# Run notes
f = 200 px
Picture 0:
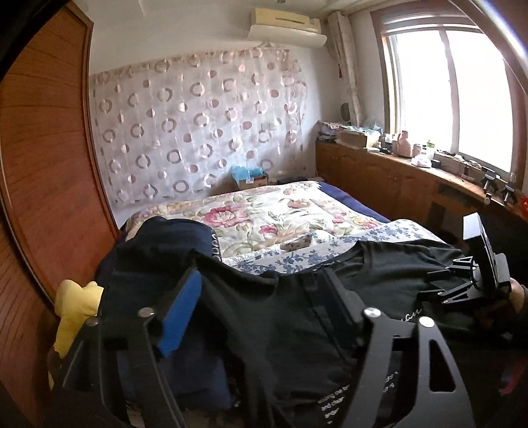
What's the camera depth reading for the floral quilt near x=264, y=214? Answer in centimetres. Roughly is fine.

113

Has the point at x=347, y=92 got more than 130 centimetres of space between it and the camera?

Yes.

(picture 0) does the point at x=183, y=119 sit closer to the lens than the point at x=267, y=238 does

No.

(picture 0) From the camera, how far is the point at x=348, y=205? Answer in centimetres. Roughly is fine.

115

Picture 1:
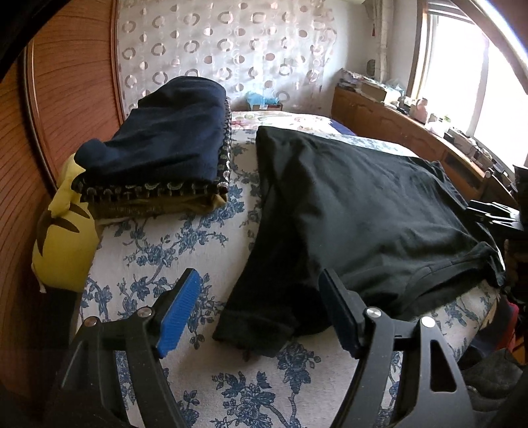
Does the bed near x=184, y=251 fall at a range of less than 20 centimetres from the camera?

Yes.

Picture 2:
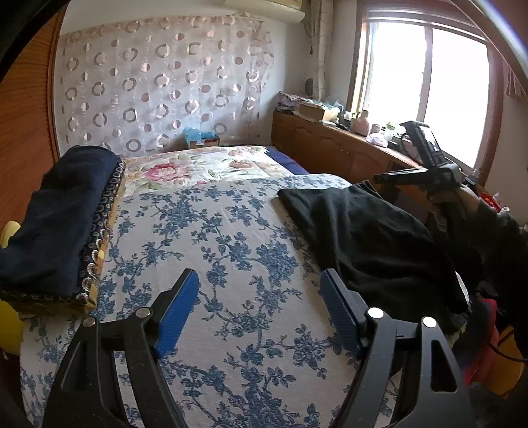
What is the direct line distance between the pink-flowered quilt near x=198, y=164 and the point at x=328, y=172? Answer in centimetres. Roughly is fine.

108

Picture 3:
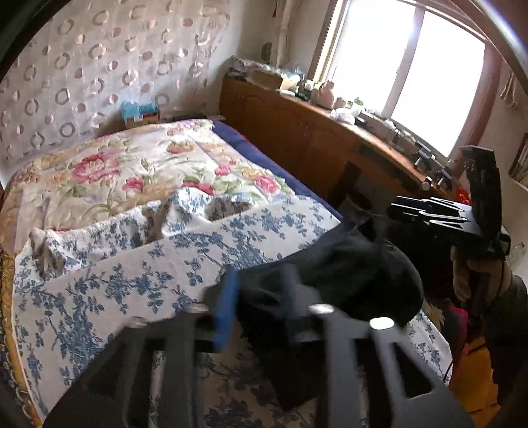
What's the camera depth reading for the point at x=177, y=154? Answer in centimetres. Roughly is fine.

85

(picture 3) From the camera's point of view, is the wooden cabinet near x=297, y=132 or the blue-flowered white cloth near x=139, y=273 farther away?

wooden cabinet

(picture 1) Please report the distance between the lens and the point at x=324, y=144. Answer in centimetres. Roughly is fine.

28

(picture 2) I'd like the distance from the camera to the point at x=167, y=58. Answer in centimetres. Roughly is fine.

123

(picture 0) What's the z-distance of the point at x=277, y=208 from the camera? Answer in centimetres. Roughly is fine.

119

